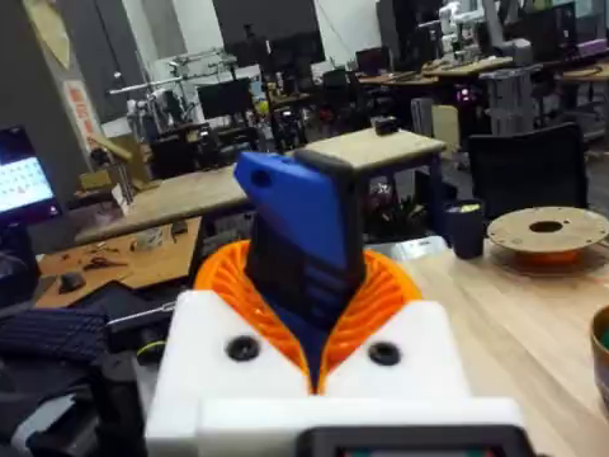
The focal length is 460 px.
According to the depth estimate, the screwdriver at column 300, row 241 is 0.17 m from the camera.
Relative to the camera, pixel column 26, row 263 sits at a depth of 1.94 m.
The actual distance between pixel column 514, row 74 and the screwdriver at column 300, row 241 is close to 4.28 m.
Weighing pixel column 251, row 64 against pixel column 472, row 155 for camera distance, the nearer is pixel column 472, row 155.
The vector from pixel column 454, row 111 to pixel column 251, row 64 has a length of 2.88 m.
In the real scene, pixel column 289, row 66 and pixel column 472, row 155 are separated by 4.60 m, point to point.
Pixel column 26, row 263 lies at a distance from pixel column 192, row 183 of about 1.37 m.
